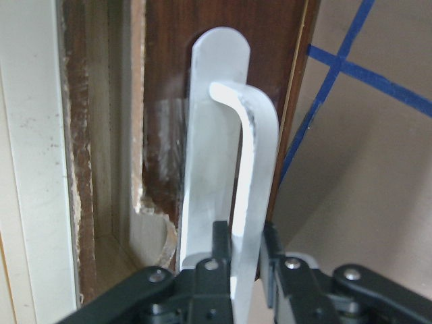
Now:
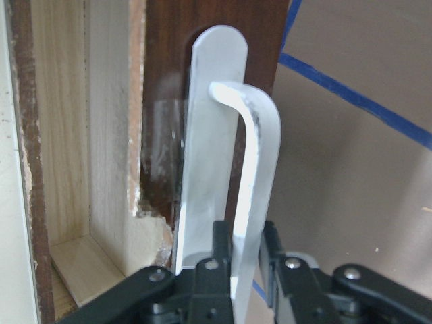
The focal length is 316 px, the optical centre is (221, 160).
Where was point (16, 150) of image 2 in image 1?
[64, 176]
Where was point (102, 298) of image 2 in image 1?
on the gripper
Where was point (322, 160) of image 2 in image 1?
[393, 181]
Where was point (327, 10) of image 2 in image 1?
[405, 13]
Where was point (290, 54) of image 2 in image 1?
[356, 62]
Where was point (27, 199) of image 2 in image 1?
[75, 229]
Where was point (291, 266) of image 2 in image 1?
on the gripper
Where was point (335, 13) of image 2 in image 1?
[415, 17]
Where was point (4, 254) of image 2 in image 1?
[49, 288]
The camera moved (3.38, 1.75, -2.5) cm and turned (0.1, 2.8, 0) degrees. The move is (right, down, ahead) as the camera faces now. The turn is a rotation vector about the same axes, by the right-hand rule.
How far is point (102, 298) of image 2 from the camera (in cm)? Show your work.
In image 1: it moves with the camera, so can't triangulate
Depth by eye ~ 9.3 cm
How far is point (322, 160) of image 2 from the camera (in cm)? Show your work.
In image 1: (393, 181)
Lens distortion: small
Corrected for the turn = (393, 181) rotated by (-0.1, -2.8, 0) degrees = (374, 181)
Parallax in x = 374 - 322 = 52 px
Pixels from centre = 374 - 221 = 153 px
Depth = (focal length * move right - pixels from centre * move ahead) / parallax = (316 * 3.38 - 153 * (-2.5)) / 52 = (1068.08 - (-382.5)) / 52 = 1450.58 / 52 = 27.9 cm
